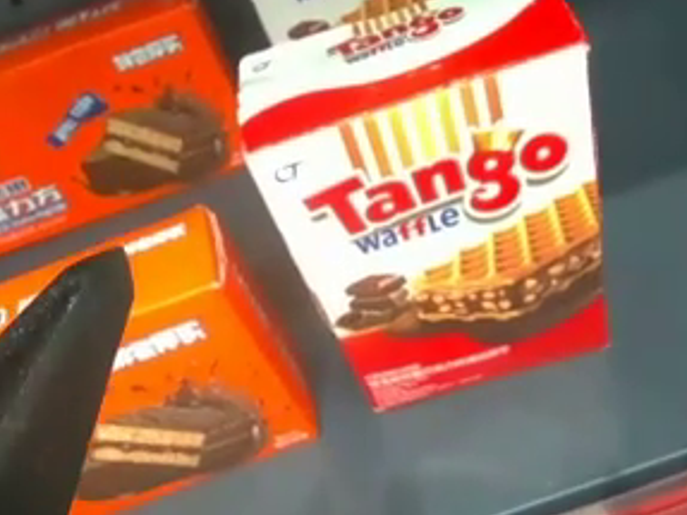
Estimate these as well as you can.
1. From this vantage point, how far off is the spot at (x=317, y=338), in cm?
35.1 centimetres
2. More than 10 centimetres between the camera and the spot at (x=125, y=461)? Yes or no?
Yes
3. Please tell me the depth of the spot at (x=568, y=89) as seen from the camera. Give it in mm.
225 millimetres
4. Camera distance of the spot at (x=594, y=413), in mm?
292 millimetres
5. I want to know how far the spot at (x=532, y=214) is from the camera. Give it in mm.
255 millimetres
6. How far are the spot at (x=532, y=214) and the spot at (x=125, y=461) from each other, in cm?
17.4 centimetres
